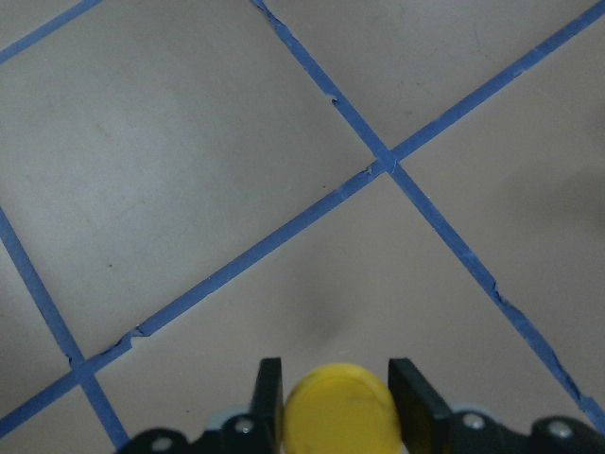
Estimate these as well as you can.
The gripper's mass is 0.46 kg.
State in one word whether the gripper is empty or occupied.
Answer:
Occupied
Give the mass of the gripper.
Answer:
The gripper's mass is 0.46 kg.
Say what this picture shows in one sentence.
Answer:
A black gripper has a round yellow object between its jaws, above a flat grey surface marked with crossing lines of blue tape.
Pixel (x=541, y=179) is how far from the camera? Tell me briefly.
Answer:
Around 11.4 inches.
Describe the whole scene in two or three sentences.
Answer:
A plain grey surface fills the view, divided into large sections by strips of blue tape that cross each other and are torn or wrinkled in places. At the bottom edge, a black gripper has a rounded yellow object between its two jaws. Soft shadows fall on the surface near the middle and at the right.
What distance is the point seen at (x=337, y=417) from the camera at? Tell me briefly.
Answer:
I'd estimate 5.5 inches.
